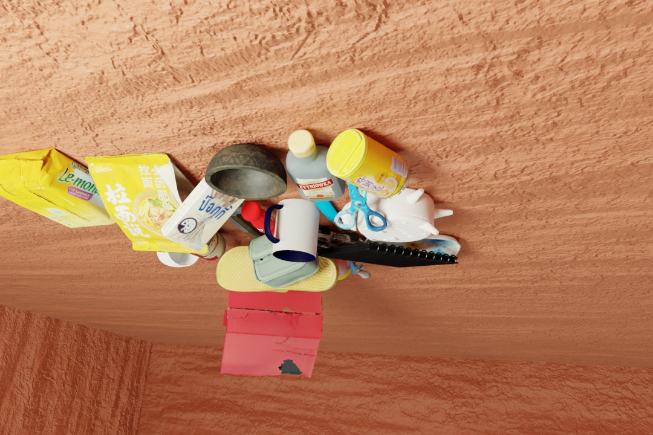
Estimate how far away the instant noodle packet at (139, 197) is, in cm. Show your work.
Opposite edges: (85, 158), (207, 250)
True size ~ 26.9 cm
Size in the image = sqrt((207 - 85)**2 + (250 - 158)**2) = 153 px
Focal length ~ 550 px
Depth = focal length * true size / size in the image = 550 * 26.9 / 153 = 96.7 cm
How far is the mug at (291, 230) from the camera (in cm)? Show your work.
Opposite edges: (291, 198), (291, 261)
True size ~ 11.4 cm
Size in the image = 261 - 198 = 63 px
Depth = focal length * true size / size in the image = 550 * 11.4 / 63 = 99.5 cm
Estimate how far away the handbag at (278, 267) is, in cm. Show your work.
Opposite edges: (250, 242), (315, 273)
True size ~ 14.4 cm
Size in the image = sqrt((315 - 250)**2 + (273 - 242)**2) = 72 px
Depth = focal length * true size / size in the image = 550 * 14.4 / 72 = 110.0 cm
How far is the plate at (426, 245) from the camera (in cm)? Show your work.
Opposite edges: (380, 242), (449, 263)
True size ~ 15.2 cm
Size in the image = sqrt((449 - 380)**2 + (263 - 242)**2) = 72 px
Depth = focal length * true size / size in the image = 550 * 15.2 / 72 = 116.1 cm
